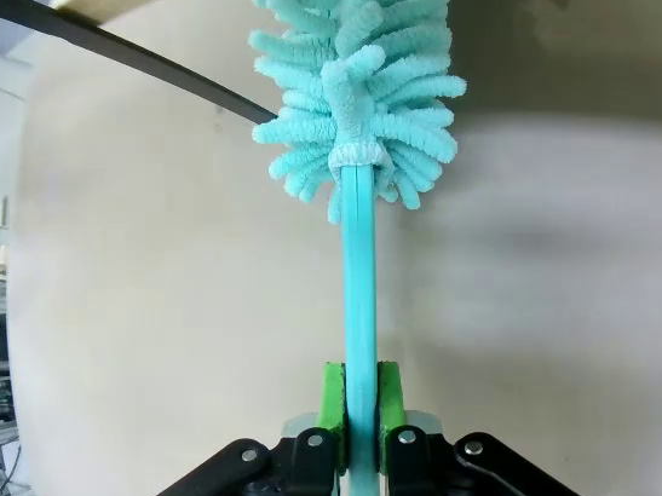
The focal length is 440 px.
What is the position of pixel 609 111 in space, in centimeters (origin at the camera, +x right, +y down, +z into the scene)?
(12.3, -6.1, 16.2)

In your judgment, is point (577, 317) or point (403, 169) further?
point (577, 317)

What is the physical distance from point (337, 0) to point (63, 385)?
1.437 feet

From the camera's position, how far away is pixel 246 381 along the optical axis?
256 millimetres

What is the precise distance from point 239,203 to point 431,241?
0.120 metres

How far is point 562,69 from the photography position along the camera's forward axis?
6.79 inches

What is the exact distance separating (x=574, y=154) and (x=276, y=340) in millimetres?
182

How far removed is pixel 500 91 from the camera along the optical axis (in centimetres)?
18.7

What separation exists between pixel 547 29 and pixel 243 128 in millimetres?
181

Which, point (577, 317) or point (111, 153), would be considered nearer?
point (577, 317)

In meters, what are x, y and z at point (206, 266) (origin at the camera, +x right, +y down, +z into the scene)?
(-0.079, 0.012, 0.274)

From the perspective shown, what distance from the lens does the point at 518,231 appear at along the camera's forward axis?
0.182 metres

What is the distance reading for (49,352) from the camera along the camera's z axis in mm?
399

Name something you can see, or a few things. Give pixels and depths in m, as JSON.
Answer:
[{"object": "duster", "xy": [357, 69], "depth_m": 0.117}]

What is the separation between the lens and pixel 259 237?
253 millimetres

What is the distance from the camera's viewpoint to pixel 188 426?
0.283m

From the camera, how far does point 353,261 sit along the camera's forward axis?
4.83 inches

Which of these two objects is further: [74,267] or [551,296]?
[74,267]
